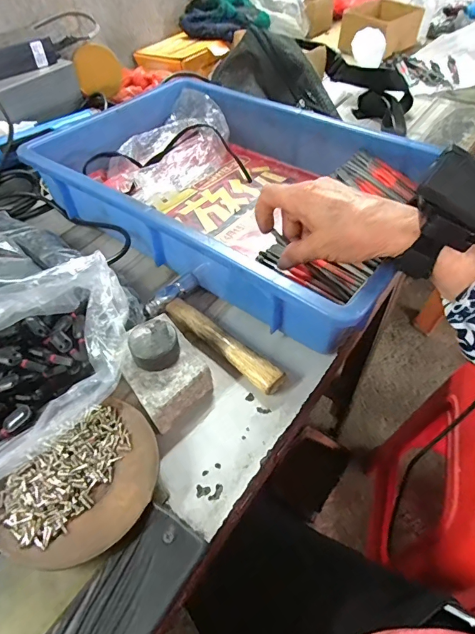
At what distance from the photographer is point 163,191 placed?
517mm

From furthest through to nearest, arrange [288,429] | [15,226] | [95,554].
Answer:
[15,226]
[288,429]
[95,554]

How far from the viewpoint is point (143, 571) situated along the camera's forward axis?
0.25 m

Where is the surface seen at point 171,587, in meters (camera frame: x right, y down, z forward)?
(-0.040, 0.164, 0.243)

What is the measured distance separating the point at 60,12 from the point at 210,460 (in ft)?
2.33

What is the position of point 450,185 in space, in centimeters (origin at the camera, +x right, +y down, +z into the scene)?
(13.3, -8.2, 25.0)

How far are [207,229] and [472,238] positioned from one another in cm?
29.7

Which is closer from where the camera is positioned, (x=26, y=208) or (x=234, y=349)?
(x=234, y=349)

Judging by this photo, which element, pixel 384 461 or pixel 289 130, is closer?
pixel 289 130

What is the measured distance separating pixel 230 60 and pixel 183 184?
248mm

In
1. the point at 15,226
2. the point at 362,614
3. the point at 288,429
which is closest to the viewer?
the point at 288,429

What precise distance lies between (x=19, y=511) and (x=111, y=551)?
0.07 m

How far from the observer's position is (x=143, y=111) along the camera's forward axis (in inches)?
22.76

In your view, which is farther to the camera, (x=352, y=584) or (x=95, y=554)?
(x=352, y=584)

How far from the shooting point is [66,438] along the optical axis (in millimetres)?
294

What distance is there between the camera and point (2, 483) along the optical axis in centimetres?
27.7

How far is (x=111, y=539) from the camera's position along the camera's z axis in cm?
25.1

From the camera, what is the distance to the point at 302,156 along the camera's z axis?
0.55 metres

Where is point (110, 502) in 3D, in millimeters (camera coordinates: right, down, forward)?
(-86, 126, 272)

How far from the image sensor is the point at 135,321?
0.38 metres

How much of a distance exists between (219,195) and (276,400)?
303 mm

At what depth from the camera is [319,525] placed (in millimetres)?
849

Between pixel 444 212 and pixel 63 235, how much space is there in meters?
0.41
